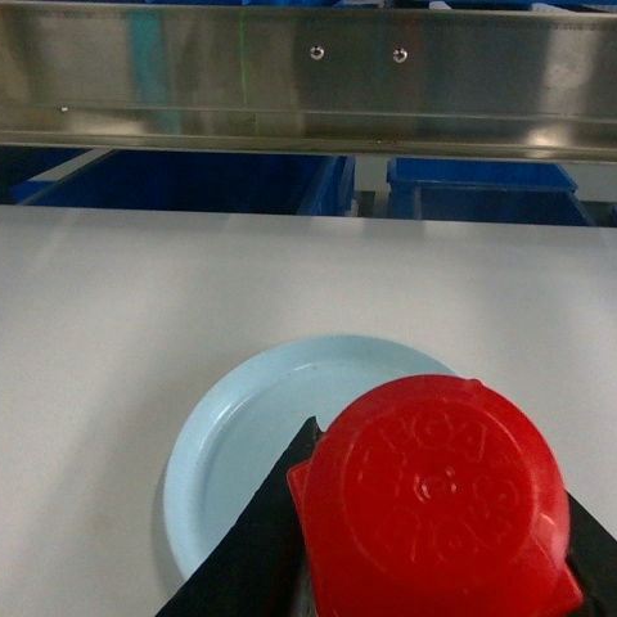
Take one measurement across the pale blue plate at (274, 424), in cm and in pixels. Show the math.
Real span ≈ 16.6 cm
Opposite edges: (162, 511), (383, 340)
Span in the image = √((383 − 162)² + (511 − 340)²) = 279 px
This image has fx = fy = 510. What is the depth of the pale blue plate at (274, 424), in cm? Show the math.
Depth = focal length × real span ÷ span in the image = 510 × 16.6 ÷ 279 = 30.3 cm
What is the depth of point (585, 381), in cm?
34.6
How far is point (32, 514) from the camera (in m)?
0.270
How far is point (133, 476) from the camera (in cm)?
28.5
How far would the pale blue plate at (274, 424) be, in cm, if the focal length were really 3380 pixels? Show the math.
Depth = focal length × real span ÷ span in the image = 3380 × 16.6 ÷ 279 = 201.1 cm
